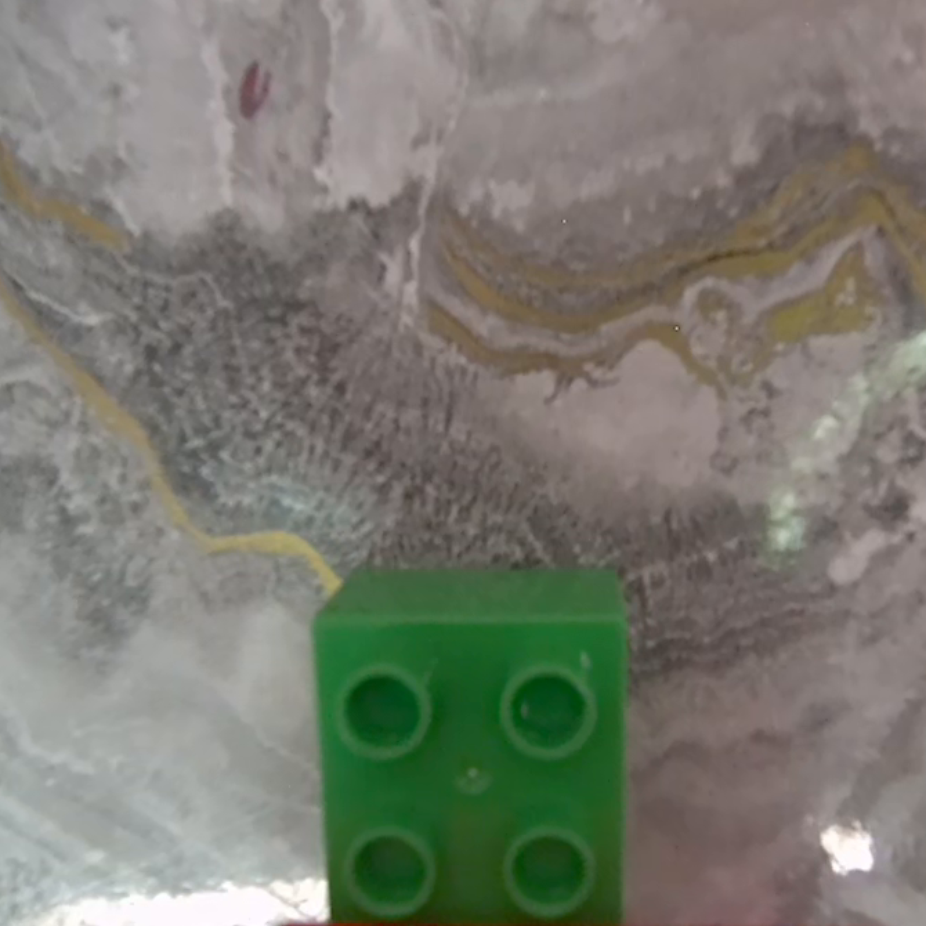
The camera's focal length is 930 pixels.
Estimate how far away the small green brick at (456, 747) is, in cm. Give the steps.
Physical size: about 3.1 cm
Edges: (319, 747), (625, 747)
Size in pixels = 625 - 319 = 306 px
Distance = focal length * physical size / size in pixels = 930 * 3.1 / 306 = 9.4 cm
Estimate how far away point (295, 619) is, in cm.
11.3
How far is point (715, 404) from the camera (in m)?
0.108
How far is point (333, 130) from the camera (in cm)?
10.2
